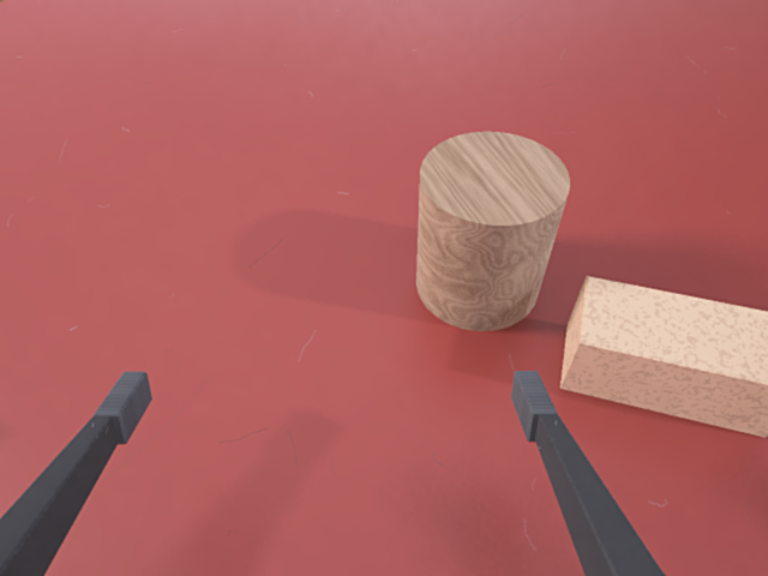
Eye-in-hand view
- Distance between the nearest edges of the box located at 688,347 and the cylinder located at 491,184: 1.5cm
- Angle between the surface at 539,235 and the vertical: 0 degrees
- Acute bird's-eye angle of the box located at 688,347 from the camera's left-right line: 17 degrees
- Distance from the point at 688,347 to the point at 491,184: 8.1cm
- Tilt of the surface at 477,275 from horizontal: 90 degrees
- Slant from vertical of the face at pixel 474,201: 90 degrees
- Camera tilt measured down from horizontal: 50 degrees
